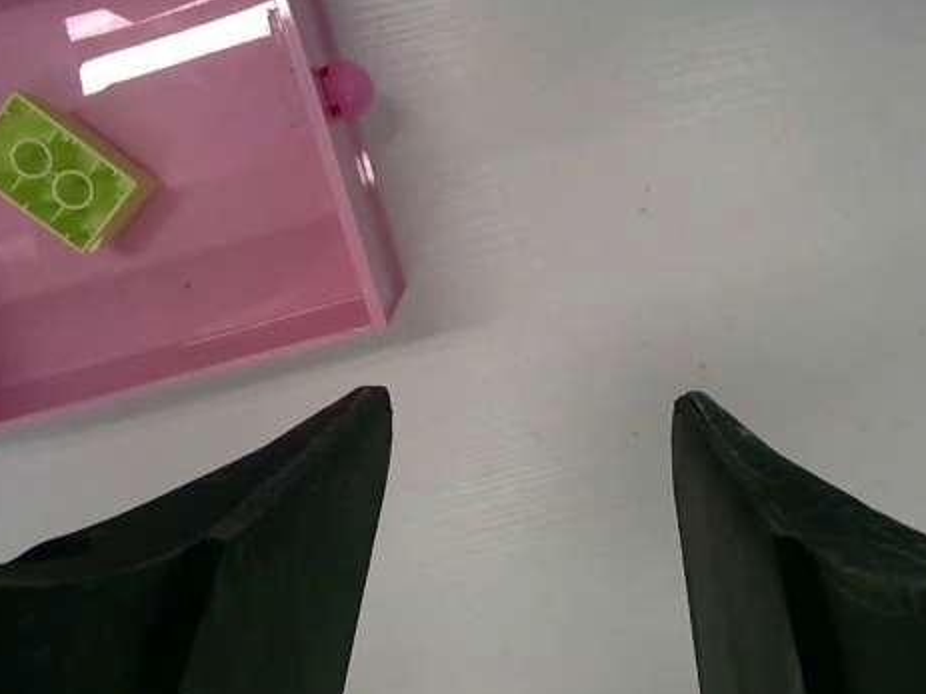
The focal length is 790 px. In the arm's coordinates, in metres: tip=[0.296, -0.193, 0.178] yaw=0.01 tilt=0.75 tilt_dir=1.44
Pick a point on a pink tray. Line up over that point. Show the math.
Pink tray: at (333, 165)
Spot straight below the gripper: (487, 302)
Gap right in the picture: about -0.047 m
Gap up in the picture: about 0.048 m
Picture right, in the arm's axes = (cos(yaw), sin(yaw)) = (cos(0.01), sin(0.01)) = (1.000, 0.010)
Picture up, in the arm's axes = (-sin(yaw), cos(yaw)) = (-0.010, 1.000)
Move = gap right * picture right + gap up * picture up = -0.047 * (1.000, 0.010) + 0.048 * (-0.010, 1.000) = (-0.047, 0.048) m
New position = tip + move = (0.296, -0.193) + (-0.047, 0.048) = (0.249, -0.145) m
Length of the move = sqrt((-0.047)^2 + 0.048^2) = 0.067 m
Lined up before the move (within 0.02 m)? 0.067 >= 0.02, so no
